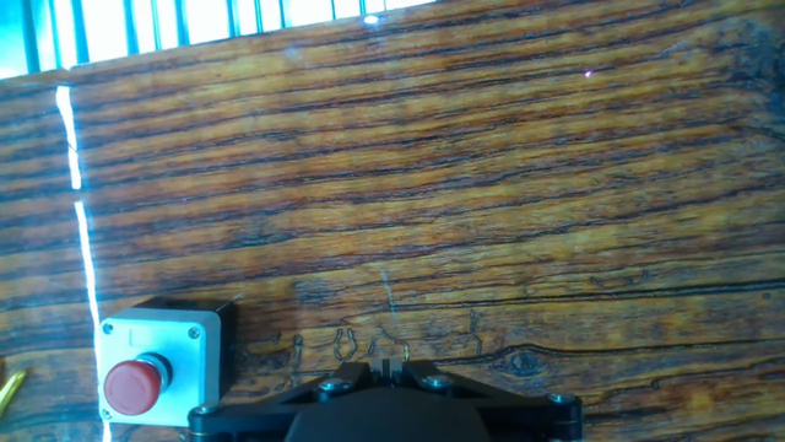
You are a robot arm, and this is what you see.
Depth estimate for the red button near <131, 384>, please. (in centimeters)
The camera is 33.8 cm from the red button near <131, 384>.

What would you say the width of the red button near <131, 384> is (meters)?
It measures about 0.033 m.

